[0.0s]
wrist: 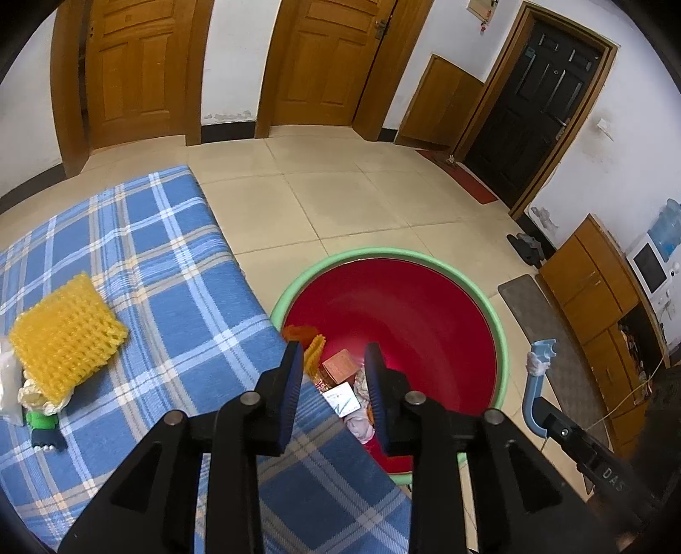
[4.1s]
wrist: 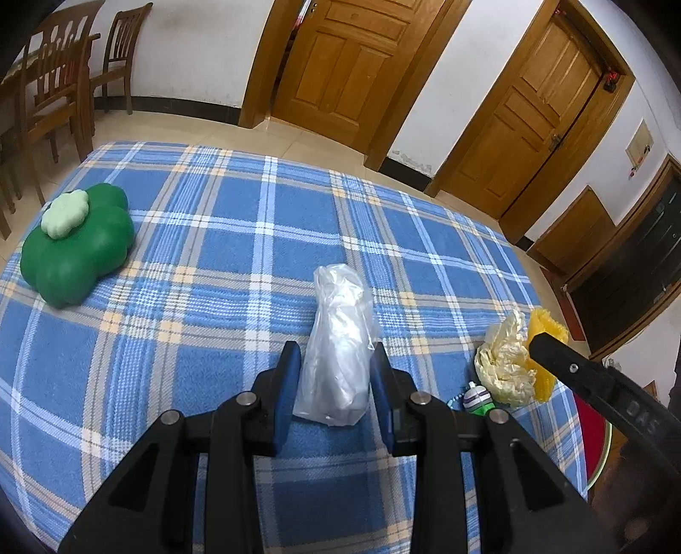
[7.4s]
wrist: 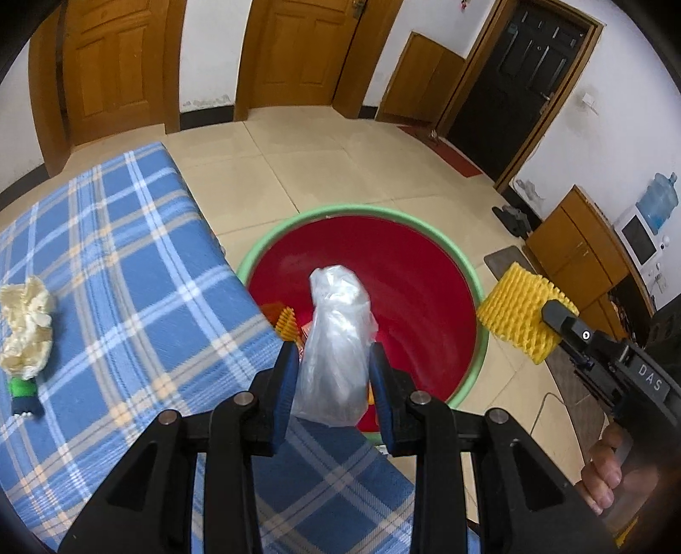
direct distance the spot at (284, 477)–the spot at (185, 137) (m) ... 1.655
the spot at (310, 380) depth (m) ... 0.106
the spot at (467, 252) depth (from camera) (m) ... 1.201
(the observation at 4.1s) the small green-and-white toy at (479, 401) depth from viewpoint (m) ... 0.133
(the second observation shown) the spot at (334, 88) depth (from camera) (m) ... 1.422
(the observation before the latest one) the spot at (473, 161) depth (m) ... 1.622
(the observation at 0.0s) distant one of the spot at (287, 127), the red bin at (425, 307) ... spot at (287, 127)
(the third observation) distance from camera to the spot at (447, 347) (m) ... 0.279
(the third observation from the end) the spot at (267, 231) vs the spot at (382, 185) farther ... spot at (382, 185)
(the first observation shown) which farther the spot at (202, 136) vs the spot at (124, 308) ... spot at (202, 136)
